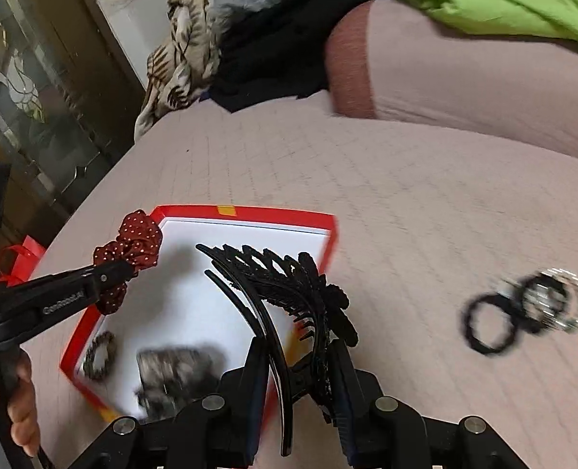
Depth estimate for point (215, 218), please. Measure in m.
0.361

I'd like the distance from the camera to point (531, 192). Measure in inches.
10.5

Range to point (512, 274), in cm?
21.5

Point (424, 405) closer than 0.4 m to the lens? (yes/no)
yes

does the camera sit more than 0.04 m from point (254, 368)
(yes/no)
yes

